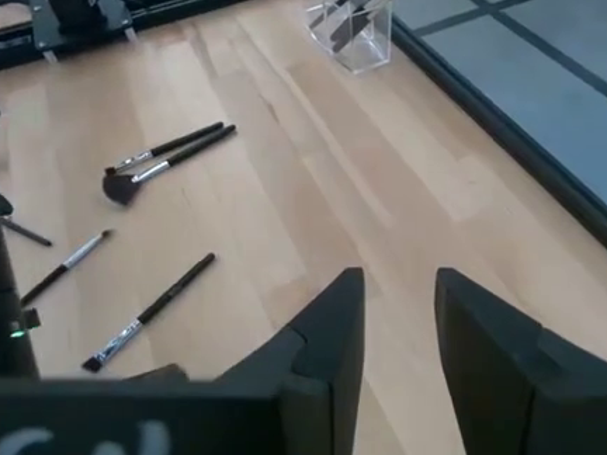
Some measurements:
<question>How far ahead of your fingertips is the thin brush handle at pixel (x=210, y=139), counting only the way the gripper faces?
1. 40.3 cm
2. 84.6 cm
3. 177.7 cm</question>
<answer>1.</answer>
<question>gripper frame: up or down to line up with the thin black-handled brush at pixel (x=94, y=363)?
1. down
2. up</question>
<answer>1.</answer>
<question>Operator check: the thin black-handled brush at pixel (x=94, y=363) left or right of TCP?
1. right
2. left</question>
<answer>2.</answer>
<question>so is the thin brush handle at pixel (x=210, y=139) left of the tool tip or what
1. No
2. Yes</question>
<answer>2.</answer>
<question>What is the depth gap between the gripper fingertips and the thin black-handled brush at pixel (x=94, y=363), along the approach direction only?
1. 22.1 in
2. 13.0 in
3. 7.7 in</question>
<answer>3.</answer>
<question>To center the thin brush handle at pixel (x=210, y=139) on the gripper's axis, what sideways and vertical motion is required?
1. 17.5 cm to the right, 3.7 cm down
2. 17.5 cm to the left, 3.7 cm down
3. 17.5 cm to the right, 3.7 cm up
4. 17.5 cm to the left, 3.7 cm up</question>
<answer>2.</answer>
